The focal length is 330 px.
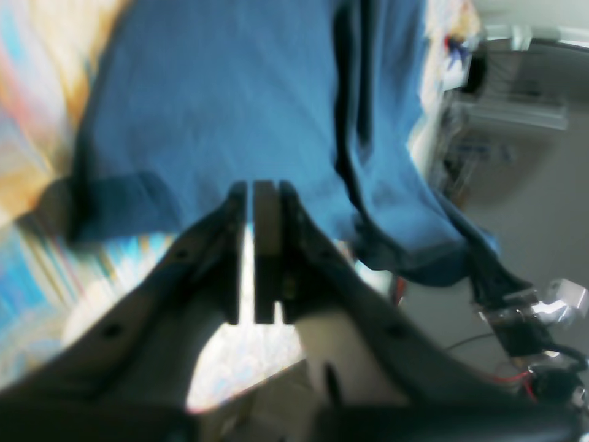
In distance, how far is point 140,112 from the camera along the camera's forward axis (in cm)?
12.8

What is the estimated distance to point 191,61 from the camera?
0.475 ft

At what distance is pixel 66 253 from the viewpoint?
0.365ft

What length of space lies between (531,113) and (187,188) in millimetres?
1790

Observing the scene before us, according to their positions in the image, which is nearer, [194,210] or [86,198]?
[86,198]

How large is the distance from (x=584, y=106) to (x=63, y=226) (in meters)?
1.86

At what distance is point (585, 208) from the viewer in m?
2.08

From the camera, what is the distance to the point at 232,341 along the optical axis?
0.23 metres

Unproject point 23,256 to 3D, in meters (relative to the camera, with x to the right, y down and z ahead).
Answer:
(-0.088, 0.012, 0.099)

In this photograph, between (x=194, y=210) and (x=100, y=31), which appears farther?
(x=194, y=210)

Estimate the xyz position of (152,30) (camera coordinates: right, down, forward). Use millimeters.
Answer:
(-54, -72, 122)

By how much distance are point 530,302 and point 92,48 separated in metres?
0.52

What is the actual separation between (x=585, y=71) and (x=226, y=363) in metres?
1.52

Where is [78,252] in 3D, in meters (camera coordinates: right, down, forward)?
(-0.080, 0.011, 0.115)

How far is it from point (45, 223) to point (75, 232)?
11 millimetres

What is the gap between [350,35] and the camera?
0.28 metres

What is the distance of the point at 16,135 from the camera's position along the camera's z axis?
9.1 cm

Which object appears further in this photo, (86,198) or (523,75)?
(523,75)

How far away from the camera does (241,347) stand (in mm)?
243

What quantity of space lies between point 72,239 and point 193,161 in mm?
68

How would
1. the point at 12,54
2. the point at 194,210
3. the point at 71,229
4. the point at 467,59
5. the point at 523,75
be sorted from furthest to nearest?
1. the point at 523,75
2. the point at 467,59
3. the point at 194,210
4. the point at 71,229
5. the point at 12,54

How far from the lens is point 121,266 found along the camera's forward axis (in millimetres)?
132

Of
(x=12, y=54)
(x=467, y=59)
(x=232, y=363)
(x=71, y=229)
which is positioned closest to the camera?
(x=12, y=54)
